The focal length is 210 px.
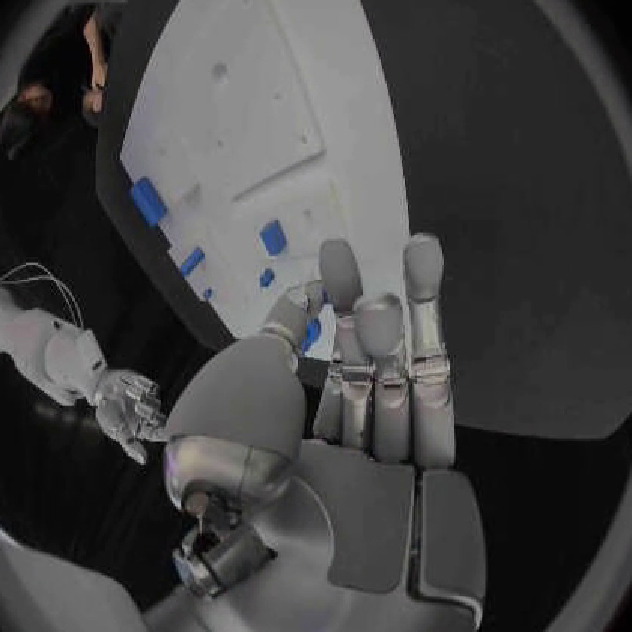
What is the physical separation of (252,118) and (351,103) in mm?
74

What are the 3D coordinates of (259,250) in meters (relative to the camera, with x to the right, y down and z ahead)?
(-0.063, -0.059, 0.219)

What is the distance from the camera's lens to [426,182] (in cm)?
12.0

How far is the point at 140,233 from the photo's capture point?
0.365m

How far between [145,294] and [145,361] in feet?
0.683

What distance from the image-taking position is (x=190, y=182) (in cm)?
18.9

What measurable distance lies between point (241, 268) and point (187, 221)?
0.104m

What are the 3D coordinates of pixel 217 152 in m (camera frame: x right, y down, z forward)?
(-0.089, -0.123, 0.153)

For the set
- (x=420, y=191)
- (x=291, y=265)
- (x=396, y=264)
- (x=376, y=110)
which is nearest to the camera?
(x=376, y=110)

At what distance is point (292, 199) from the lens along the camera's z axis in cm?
15.7

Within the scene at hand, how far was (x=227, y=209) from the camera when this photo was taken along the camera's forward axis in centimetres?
20.0

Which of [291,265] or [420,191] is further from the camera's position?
[291,265]

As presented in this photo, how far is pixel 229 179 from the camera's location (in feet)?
0.552

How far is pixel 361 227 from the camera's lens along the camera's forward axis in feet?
0.517

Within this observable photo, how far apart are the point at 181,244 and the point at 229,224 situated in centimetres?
14.4

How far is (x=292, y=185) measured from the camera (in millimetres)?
156

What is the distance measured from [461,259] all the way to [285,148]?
0.500 ft

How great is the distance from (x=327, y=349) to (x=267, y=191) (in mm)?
184

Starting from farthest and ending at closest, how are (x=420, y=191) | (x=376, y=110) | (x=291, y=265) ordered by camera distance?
(x=291, y=265), (x=420, y=191), (x=376, y=110)

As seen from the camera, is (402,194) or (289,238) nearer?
(402,194)

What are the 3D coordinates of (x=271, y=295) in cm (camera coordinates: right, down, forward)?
(-5.9, -2.2, 26.5)

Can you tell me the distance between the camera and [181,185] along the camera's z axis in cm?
19.3

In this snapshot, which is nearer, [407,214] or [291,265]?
[407,214]
